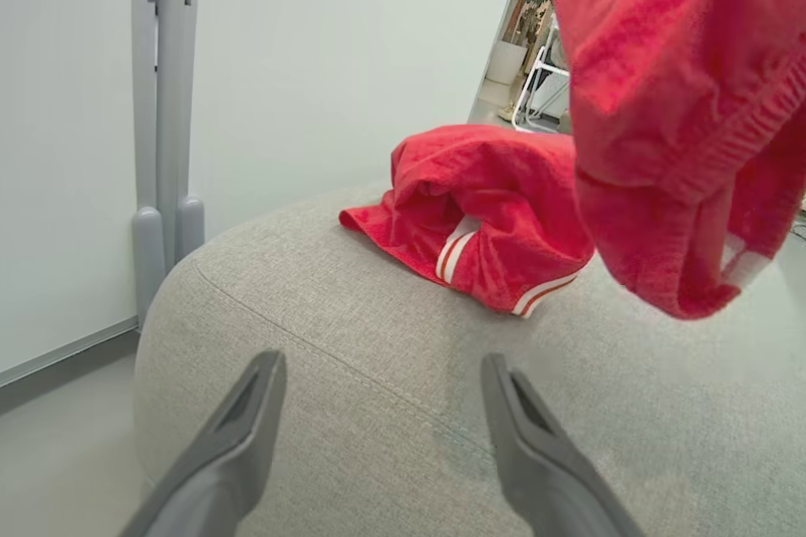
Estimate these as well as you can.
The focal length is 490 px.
Input: Give me a length estimate for the garment seen at [473, 220].
Output: 162 mm
Input: How far back from the lens is the garment seen at [473, 220]?
Output: 362 mm
Input: Any idea how wide the garment seen at [473, 220] is?
Output: 113 mm
